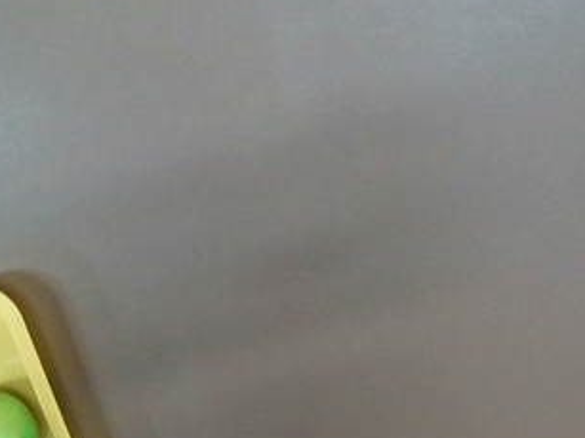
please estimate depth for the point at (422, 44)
I'd estimate 54.1 cm.
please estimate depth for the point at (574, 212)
I'd estimate 55.1 cm.
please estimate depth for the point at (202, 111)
I'd estimate 58.0 cm.
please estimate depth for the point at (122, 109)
I'd estimate 59.0 cm.
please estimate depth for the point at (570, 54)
I'd estimate 52.4 cm.
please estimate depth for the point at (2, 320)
I'd estimate 64.7 cm.
